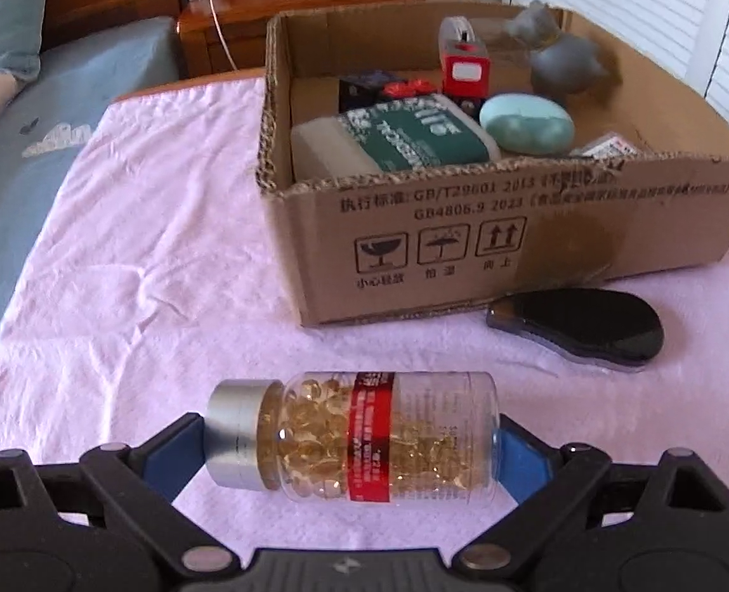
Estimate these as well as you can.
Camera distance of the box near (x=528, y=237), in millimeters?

180 mm

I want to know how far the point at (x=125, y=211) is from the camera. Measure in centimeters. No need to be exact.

27 cm

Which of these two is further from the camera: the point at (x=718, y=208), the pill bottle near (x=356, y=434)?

The point at (x=718, y=208)

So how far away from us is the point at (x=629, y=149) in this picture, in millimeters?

249 mm

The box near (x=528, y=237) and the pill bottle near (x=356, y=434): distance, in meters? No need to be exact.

0.11 m

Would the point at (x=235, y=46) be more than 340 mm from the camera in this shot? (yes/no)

Yes

